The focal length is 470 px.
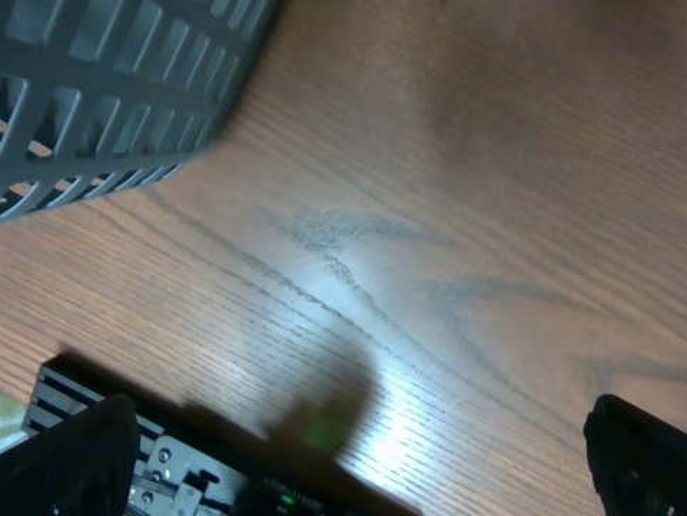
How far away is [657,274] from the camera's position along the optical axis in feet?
0.935

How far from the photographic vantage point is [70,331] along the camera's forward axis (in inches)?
14.05

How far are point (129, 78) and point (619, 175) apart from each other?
10.67 inches

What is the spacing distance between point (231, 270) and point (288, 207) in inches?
2.41

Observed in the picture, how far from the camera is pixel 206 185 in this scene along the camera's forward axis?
1.052 ft

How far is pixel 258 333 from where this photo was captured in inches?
13.13

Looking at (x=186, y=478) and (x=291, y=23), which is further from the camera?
(x=186, y=478)

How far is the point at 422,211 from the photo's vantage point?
11.86 inches

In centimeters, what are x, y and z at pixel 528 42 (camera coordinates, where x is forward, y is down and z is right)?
(27.5, -12.9, 11.2)

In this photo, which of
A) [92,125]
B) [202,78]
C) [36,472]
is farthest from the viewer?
[202,78]

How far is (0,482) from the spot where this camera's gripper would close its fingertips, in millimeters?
58

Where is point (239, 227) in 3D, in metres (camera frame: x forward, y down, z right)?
(0.322, -0.021, -0.071)

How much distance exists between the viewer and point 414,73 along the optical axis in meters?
0.288

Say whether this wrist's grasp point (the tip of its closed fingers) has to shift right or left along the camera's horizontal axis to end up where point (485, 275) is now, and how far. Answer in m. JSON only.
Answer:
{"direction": "right", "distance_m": 0.092}

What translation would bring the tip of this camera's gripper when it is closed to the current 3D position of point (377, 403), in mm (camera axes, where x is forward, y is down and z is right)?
(234, 69, 22)

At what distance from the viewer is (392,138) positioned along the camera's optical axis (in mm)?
296

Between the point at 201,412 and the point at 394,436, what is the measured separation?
145 millimetres

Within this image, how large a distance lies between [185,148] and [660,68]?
11.15 inches

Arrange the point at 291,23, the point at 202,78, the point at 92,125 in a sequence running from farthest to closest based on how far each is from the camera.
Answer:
the point at 291,23
the point at 202,78
the point at 92,125

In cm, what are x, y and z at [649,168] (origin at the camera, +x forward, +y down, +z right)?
(27.6, -5.4, 18.6)

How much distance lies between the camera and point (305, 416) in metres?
0.339

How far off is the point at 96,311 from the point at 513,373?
304 mm

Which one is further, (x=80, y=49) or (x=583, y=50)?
(x=583, y=50)

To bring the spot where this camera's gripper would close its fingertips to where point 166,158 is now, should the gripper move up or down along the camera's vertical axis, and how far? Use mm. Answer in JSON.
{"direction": "up", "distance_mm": 89}

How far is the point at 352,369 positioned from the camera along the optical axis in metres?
0.327

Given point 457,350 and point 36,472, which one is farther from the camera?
point 457,350

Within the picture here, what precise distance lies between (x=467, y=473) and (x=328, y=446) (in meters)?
0.101
